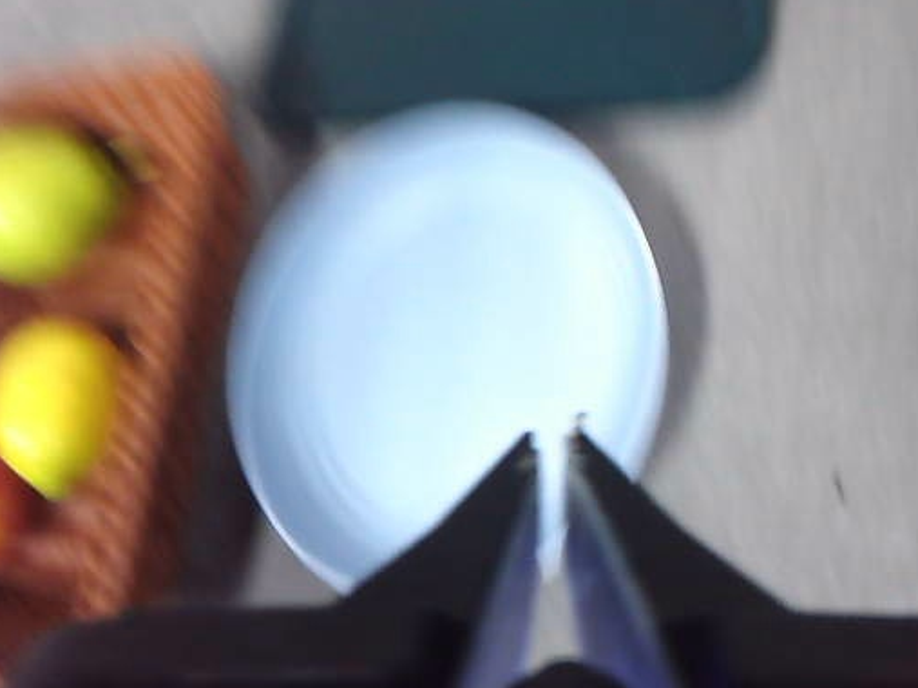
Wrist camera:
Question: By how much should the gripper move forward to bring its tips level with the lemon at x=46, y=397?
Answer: 21.8 cm

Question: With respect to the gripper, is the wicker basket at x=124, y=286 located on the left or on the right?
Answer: left

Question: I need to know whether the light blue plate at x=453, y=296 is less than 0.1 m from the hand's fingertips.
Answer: no

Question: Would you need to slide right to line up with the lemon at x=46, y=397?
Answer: no

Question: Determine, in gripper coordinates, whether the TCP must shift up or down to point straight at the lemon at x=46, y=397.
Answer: down

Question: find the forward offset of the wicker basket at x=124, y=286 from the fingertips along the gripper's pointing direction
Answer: 28.7 cm

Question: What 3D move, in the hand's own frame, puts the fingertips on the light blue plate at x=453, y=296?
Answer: left by 4.4 cm; down by 5.6 cm; forward by 22.3 cm

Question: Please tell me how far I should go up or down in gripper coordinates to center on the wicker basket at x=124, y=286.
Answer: down by 7.6 cm

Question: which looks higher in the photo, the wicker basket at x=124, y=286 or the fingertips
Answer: the wicker basket at x=124, y=286

